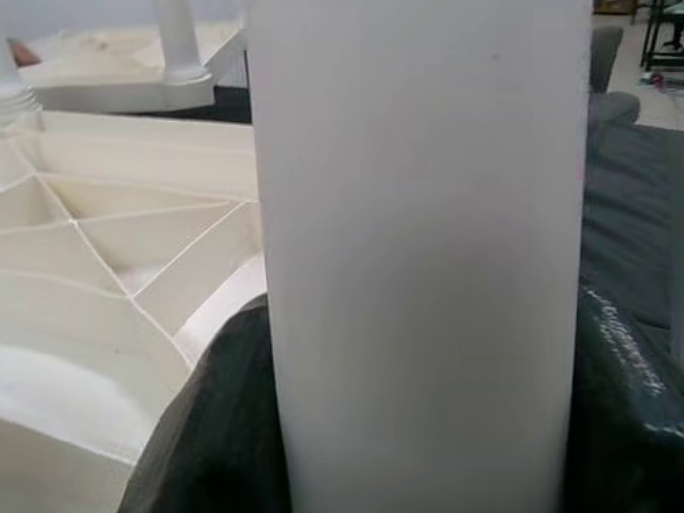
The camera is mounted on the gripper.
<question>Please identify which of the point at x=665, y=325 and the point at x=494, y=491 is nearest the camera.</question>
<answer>point at x=494, y=491</answer>
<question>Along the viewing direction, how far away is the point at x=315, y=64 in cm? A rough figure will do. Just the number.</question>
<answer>5</answer>
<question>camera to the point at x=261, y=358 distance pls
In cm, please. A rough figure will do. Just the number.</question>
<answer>6</answer>
